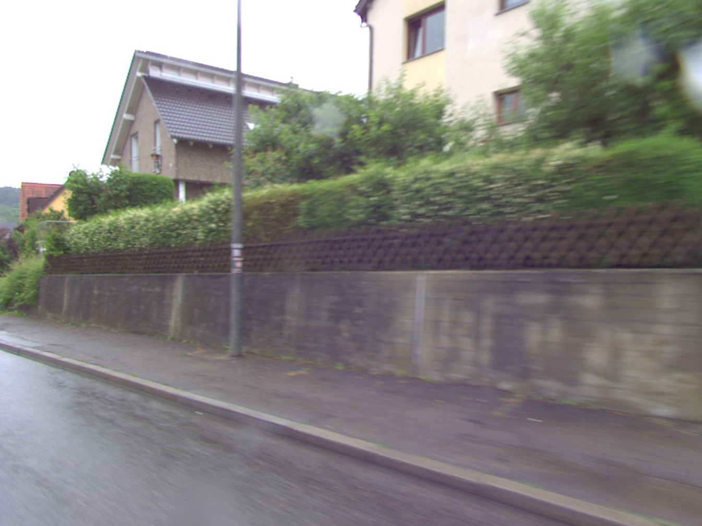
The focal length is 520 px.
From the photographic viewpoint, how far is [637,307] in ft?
15.2

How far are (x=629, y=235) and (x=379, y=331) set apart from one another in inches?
124

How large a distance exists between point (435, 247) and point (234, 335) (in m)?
4.07

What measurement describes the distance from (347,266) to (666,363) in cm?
409

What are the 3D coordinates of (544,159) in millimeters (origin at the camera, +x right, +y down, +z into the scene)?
(2134, -1111, 5654)

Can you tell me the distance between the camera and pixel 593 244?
5.18m

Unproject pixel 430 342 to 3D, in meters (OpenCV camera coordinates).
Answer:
(0.95, 0.93, 6.18)

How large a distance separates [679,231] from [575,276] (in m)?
0.99

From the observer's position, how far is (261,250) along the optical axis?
8.71 m

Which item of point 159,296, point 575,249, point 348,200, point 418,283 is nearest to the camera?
point 575,249

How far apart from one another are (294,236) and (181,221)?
3388mm

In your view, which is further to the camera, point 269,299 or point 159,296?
point 159,296

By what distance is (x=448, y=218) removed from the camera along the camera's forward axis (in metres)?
6.41

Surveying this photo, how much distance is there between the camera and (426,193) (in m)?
6.63

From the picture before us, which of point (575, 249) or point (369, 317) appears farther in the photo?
point (369, 317)

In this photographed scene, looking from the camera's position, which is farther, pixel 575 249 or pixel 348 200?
pixel 348 200

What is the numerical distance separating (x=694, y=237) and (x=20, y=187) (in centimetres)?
5629

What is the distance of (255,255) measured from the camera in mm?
8969

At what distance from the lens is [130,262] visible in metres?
12.2

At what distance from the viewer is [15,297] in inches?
677

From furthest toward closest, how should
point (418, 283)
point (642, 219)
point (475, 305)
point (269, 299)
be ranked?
point (269, 299) > point (418, 283) > point (475, 305) > point (642, 219)

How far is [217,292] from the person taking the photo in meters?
9.44

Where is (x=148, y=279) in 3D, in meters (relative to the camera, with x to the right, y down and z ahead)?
(-4.24, 0.35, 11.21)
